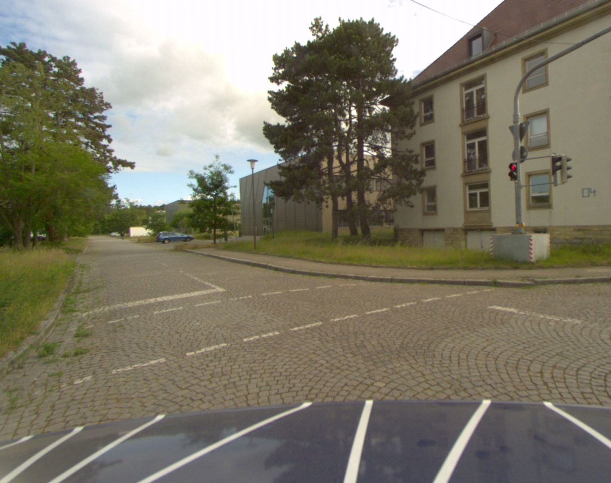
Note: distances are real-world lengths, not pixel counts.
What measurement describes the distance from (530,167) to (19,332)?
21.9m

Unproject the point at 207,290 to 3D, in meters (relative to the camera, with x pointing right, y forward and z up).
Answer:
(-2.45, 10.04, -1.29)

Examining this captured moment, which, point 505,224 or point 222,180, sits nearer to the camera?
point 505,224

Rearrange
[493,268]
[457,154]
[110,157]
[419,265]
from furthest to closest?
[110,157], [457,154], [419,265], [493,268]

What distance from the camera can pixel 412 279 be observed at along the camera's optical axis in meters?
9.93

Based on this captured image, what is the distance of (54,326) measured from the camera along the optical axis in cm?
757

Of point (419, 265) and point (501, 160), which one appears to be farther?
point (501, 160)

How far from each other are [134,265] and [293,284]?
1128 cm

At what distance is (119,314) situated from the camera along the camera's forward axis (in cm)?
820

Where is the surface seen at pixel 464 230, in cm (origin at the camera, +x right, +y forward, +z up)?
(1133, 2284, 78)

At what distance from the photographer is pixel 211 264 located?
1791cm

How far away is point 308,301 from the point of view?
25.9ft

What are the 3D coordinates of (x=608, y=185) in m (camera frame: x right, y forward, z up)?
(15.15, 14.73, 2.76)

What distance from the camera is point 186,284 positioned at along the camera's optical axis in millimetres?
11527

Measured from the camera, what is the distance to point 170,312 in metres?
7.85

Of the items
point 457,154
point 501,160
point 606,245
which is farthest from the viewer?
point 457,154

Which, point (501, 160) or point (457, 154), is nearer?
point (501, 160)

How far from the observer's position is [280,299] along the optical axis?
27.5 feet

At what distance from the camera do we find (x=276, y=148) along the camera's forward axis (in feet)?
82.9

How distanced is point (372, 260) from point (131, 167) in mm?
38947

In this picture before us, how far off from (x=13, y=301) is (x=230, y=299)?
11.9 feet

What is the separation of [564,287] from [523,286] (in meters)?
0.97

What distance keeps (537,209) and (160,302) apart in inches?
761
